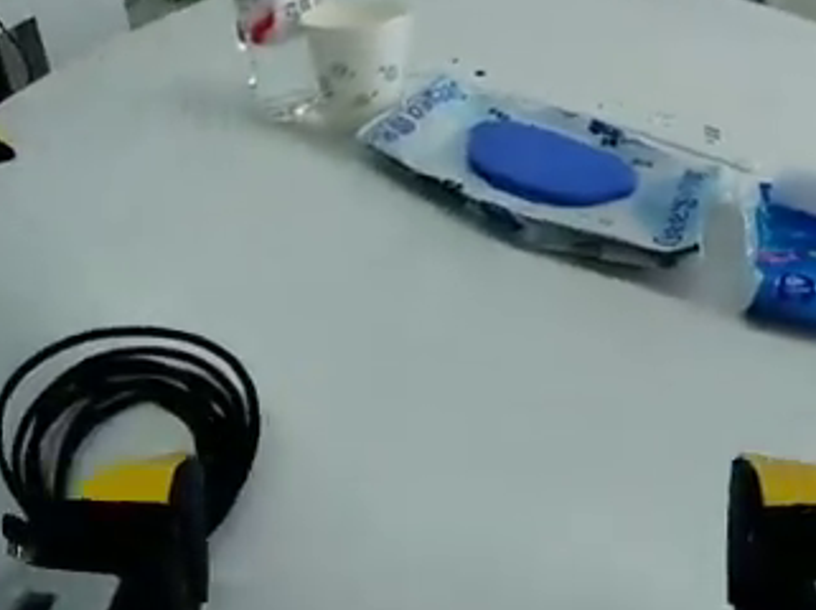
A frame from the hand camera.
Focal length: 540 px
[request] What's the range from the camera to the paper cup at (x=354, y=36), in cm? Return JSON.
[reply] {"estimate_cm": 33.0}
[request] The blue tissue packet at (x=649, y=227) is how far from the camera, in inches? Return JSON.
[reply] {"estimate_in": 10.9}
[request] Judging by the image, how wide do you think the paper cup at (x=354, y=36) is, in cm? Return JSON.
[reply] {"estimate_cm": 6.2}
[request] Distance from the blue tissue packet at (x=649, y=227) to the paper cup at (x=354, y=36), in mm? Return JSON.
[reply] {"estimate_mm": 216}
